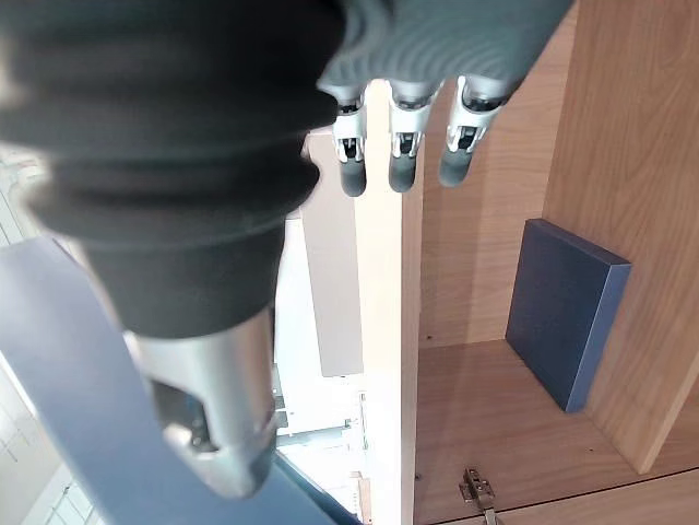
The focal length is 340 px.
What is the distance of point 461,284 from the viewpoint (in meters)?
0.543

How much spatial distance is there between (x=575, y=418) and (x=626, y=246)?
240 millimetres

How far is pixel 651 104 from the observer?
13.14 inches

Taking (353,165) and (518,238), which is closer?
(353,165)

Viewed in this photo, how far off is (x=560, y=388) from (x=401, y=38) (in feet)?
1.785

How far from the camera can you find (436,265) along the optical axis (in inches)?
20.60

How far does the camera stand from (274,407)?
0.092 m

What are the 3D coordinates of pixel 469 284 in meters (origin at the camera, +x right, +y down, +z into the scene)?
(0.215, 0.009, 0.544)

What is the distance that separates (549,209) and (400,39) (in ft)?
1.685

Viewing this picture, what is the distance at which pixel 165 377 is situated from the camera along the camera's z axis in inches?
2.85

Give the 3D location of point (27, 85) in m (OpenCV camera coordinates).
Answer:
(-0.039, -0.025, 0.044)

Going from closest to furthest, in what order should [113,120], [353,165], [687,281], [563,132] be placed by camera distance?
[113,120] → [353,165] → [687,281] → [563,132]

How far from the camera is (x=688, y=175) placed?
1.007ft

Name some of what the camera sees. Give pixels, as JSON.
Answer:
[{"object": "dark blue box file", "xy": [563, 317]}]

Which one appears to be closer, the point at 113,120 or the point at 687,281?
the point at 113,120

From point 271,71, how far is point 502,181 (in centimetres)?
50.0

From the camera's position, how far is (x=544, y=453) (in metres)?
0.432

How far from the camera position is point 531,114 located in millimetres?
440
